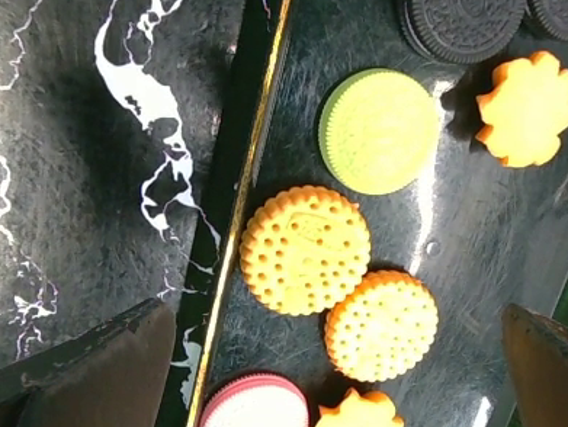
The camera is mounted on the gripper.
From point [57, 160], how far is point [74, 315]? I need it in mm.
Around 55 mm

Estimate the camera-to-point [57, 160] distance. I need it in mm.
Around 186 mm

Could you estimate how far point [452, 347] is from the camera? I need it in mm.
Around 252 mm

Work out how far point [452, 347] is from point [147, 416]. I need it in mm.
Around 164 mm

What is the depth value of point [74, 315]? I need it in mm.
Around 203 mm

